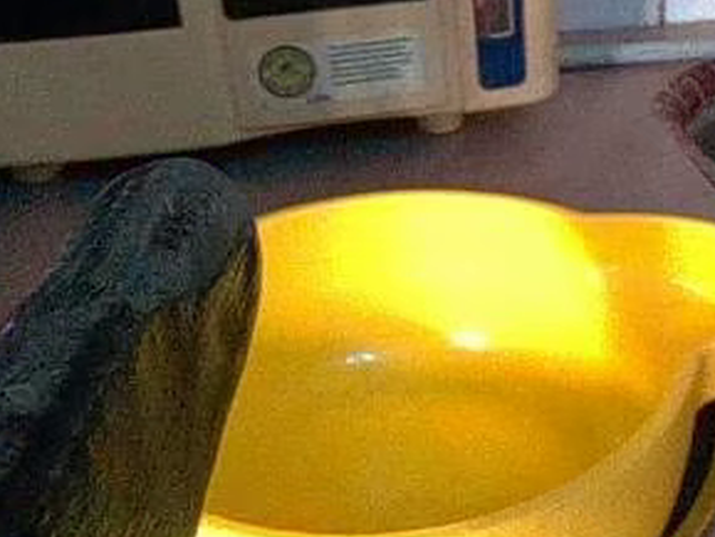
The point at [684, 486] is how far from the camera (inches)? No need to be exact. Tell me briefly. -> Somewhere near 7 in.
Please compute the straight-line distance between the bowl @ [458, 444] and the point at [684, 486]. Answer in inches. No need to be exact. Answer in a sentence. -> They're about 2 in apart.
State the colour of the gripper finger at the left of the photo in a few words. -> Black or very dark
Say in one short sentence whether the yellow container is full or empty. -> The yellow container looks empty.
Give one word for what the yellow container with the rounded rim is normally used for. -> Holding
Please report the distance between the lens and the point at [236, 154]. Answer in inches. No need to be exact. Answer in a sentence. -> The depth is 15 in.
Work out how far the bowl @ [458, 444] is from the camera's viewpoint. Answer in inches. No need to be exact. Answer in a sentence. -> Its depth is about 8 in.
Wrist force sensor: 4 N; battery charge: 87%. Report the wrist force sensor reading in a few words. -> 4 N
